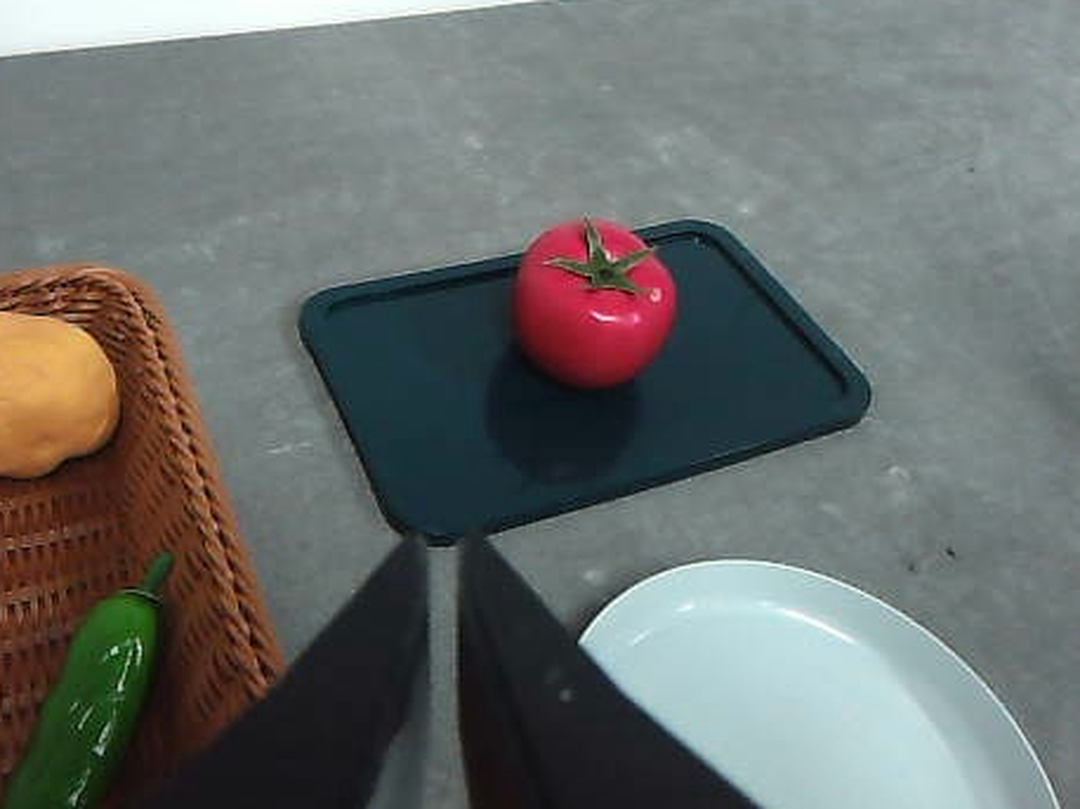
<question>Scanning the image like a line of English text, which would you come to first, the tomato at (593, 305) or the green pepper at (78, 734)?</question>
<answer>the green pepper</answer>
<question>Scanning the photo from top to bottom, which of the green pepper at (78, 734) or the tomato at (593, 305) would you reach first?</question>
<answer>the tomato</answer>
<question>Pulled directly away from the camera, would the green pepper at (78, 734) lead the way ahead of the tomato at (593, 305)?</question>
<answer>no</answer>
